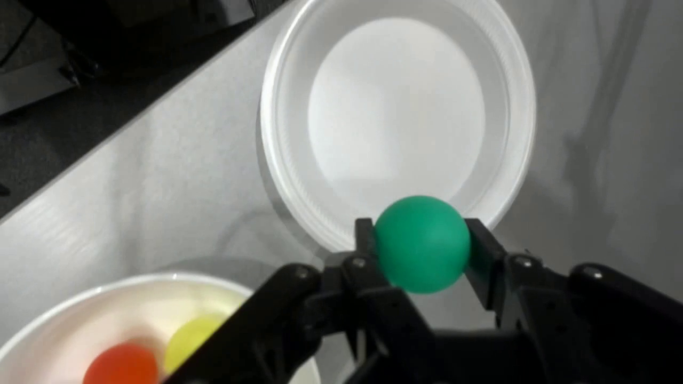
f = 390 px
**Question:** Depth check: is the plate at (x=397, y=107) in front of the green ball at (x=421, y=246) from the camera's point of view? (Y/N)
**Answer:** N

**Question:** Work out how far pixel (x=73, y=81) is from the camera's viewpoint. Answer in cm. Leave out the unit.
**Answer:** 83.6

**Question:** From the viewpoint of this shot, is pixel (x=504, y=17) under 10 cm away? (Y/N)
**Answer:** N

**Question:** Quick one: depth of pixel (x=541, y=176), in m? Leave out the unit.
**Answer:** 0.364

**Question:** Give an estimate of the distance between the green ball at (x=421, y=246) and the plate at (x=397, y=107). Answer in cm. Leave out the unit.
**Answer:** 18.9

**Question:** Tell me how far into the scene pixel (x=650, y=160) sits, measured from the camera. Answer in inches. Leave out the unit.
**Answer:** 16.1

